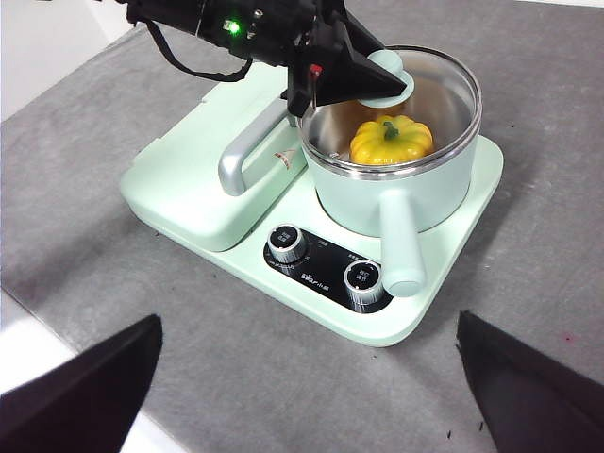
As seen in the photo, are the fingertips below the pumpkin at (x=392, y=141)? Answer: Yes.
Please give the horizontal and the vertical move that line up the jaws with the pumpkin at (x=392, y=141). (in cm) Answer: About 7.7 cm to the right and 0.2 cm up.
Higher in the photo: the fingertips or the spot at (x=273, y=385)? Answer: The fingertips are higher in the photo.
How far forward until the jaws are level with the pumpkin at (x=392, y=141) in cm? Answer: That'd be 29.5 cm.
